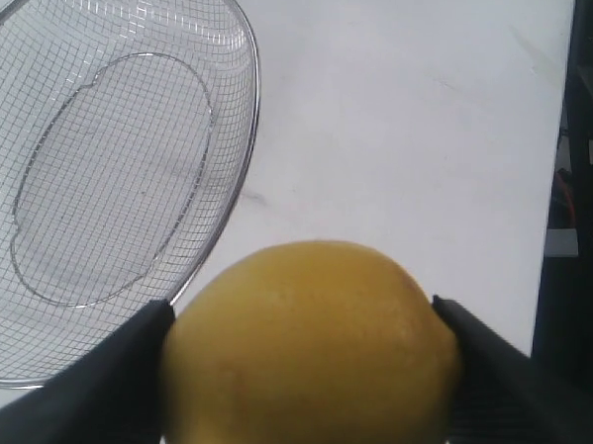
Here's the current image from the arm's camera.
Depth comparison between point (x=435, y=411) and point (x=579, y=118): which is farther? point (x=579, y=118)
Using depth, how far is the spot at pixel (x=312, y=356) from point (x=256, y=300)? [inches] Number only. 0.6
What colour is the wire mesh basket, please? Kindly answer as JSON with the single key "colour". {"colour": "silver"}
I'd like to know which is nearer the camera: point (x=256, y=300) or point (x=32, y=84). point (x=256, y=300)
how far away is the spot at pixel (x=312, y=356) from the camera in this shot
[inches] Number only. 3.3
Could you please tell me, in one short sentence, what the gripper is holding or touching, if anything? The gripper appears to be holding a rounded, yellowish-brown object.
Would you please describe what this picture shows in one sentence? A blurry, rounded, yellowish-brown object is seen close to the camera between dark gripper fingers, above a pale surface with a round wire mesh basket on it.
